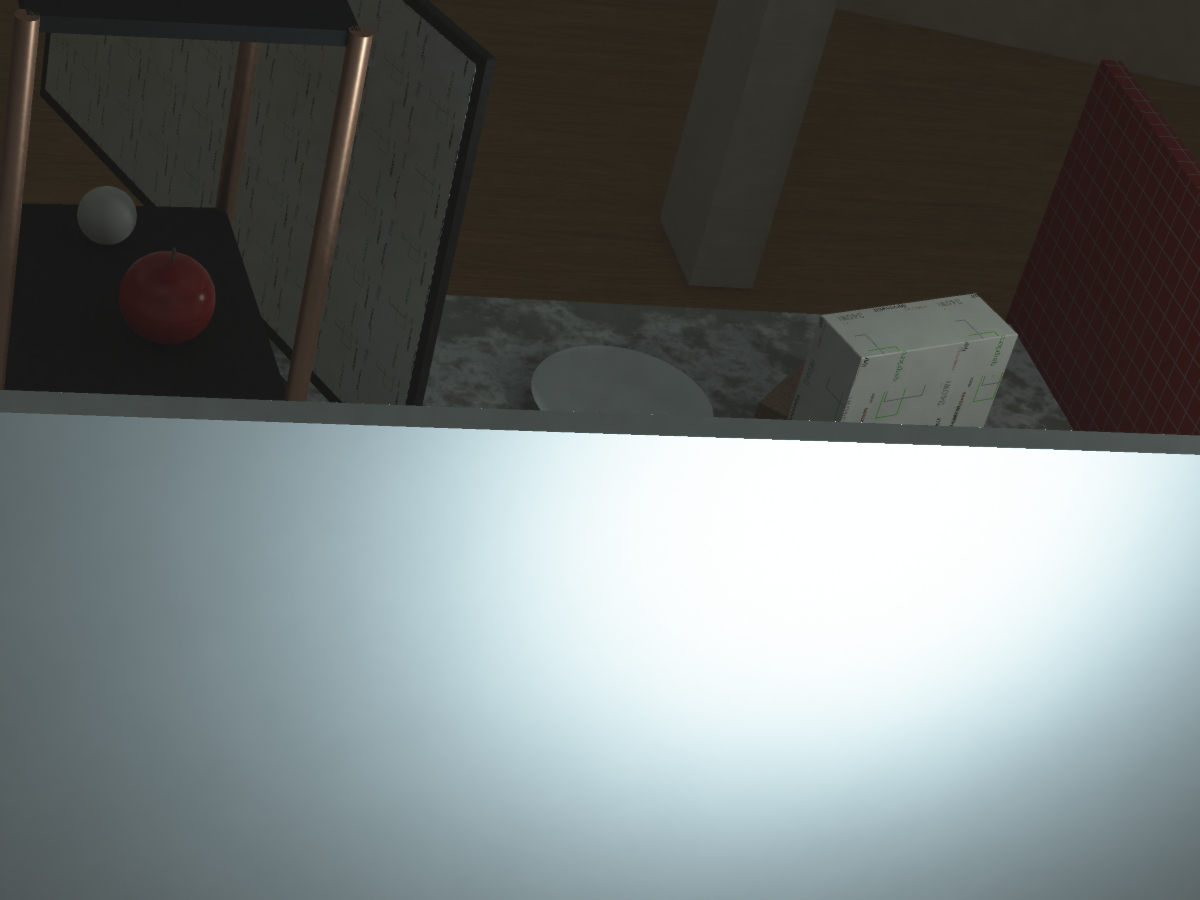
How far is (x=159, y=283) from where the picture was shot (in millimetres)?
1643

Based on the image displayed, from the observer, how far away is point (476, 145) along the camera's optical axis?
172.3cm

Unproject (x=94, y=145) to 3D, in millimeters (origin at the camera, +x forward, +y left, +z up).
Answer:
(2141, 421, 254)

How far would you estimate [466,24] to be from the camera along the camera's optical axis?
14.063ft

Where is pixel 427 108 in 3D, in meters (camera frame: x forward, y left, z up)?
(1.746, 0.117, 0.232)

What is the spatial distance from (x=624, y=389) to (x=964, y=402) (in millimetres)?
319

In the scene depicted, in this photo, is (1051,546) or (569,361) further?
(569,361)

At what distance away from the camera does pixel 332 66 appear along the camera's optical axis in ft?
5.995

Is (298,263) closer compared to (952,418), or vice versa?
(298,263)

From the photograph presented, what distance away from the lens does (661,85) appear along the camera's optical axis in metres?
4.262

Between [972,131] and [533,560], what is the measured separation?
299.9 cm

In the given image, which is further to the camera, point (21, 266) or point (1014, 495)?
point (21, 266)

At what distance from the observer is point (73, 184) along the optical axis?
143.28 inches

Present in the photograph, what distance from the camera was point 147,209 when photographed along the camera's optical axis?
1.804 meters

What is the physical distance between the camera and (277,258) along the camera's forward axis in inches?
76.66

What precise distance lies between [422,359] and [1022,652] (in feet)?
1.552

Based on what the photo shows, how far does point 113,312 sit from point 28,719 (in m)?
0.317
